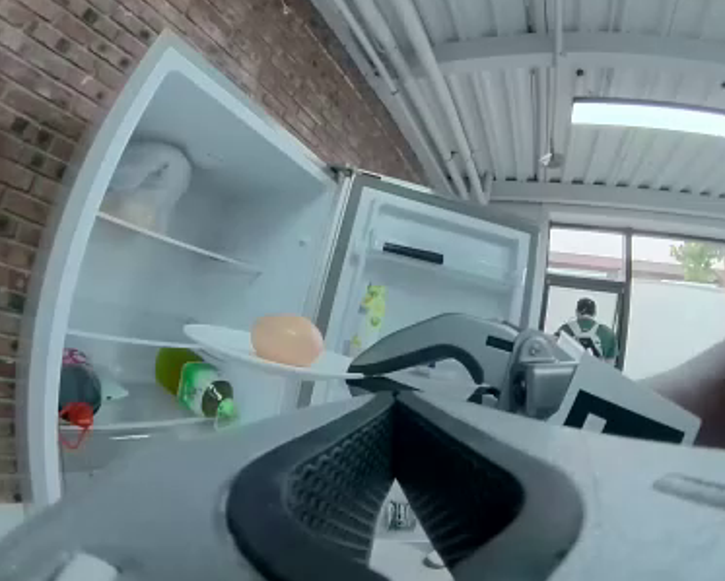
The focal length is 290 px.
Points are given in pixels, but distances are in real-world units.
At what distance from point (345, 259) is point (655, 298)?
12.770ft

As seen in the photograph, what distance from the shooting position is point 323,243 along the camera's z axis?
25.70 inches

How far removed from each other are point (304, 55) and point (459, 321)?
1582mm

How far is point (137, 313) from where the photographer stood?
0.717 m

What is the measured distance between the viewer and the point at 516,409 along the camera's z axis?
0.143 m

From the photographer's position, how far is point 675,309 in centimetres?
231.4

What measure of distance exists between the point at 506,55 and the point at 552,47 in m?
0.299

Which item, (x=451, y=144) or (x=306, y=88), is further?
(x=451, y=144)

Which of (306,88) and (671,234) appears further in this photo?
(671,234)

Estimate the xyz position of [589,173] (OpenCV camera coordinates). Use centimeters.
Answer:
(249.0, -124.1, 247.6)

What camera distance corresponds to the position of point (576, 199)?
2699mm

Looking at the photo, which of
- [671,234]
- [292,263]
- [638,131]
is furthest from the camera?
[671,234]

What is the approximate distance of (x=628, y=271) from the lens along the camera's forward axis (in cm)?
260.4

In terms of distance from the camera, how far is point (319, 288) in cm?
63.6

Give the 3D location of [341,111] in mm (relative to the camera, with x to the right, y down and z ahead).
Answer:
(-147, -1029, 1514)

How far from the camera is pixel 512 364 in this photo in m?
0.150

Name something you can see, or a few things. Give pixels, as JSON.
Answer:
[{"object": "plate", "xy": [236, 344]}]

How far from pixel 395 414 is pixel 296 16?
5.543 feet
